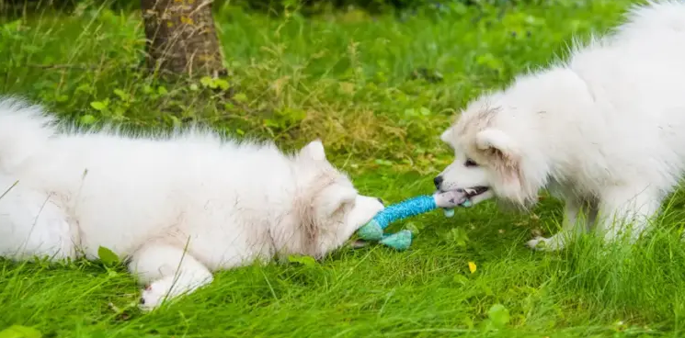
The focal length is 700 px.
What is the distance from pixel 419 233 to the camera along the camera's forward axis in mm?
3221

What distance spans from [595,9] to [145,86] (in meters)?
5.85

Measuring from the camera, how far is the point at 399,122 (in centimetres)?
459

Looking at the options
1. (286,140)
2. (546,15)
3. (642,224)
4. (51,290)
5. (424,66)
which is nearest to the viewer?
(51,290)

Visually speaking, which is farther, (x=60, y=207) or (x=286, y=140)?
(x=286, y=140)

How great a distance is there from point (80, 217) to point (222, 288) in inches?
25.9

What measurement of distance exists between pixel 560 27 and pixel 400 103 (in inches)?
124

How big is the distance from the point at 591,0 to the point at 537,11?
1.00 m

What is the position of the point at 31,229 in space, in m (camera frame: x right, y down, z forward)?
(-1.16, 0.22, 2.65)

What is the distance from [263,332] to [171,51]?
2486mm

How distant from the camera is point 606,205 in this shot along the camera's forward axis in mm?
3024

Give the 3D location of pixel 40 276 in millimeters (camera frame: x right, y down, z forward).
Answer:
(-1085, 388, 2563)

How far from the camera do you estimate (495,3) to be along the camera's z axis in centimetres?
834

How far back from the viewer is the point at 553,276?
2.69 meters

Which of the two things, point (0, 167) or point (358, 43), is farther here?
point (358, 43)

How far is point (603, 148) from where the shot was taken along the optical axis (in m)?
2.92

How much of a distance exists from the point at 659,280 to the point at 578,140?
652 millimetres

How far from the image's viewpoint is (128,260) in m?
2.77

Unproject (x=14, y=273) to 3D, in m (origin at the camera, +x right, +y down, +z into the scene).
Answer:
(-1.19, 0.38, 2.59)

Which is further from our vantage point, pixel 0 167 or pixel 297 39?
pixel 297 39

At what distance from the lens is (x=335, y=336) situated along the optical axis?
227 centimetres

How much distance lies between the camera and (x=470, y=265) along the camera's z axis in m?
2.86

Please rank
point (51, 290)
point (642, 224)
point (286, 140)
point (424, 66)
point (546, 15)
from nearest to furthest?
1. point (51, 290)
2. point (642, 224)
3. point (286, 140)
4. point (424, 66)
5. point (546, 15)
